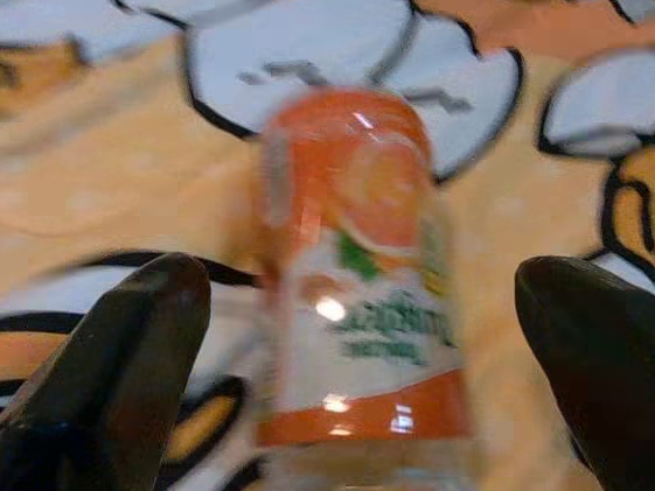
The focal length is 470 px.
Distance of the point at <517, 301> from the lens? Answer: Estimated at 10.6 cm.
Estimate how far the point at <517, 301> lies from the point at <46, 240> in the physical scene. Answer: Around 13.8 cm.
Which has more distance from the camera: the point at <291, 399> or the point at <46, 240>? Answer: The point at <46, 240> lies farther out.
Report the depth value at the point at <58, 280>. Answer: Its depth is about 13.7 cm.
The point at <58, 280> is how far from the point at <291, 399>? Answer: The distance is about 8.3 cm.
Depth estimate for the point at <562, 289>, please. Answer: Approximately 8.8 cm.
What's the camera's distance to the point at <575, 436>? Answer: Somewhere near 8.7 cm.
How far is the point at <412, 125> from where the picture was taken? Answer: The camera is 14.1 cm from the point at <412, 125>.
